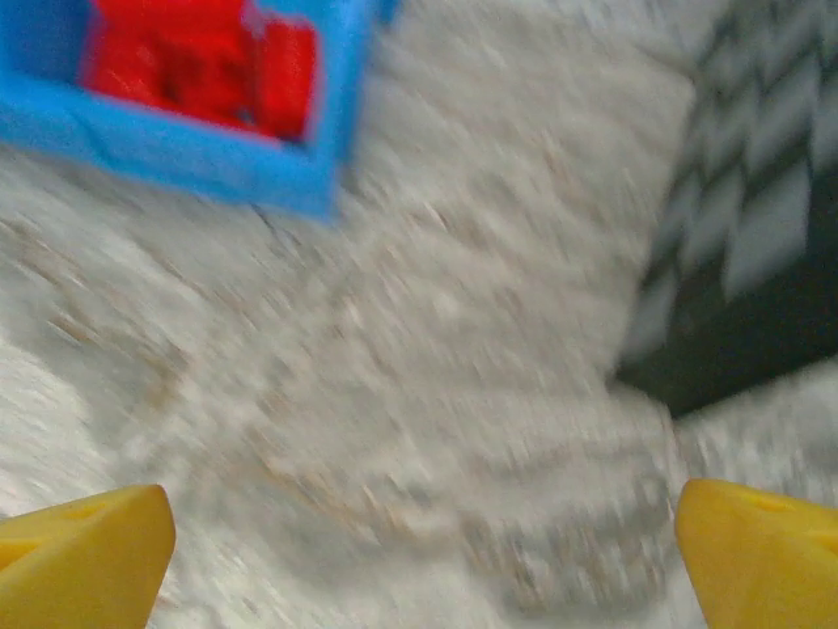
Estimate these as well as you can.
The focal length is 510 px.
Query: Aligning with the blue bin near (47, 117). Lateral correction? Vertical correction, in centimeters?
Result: 16.0 cm left and 5.6 cm up.
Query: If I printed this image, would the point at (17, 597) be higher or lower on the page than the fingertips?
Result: Lower.
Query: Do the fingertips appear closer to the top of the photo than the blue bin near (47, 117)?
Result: No.
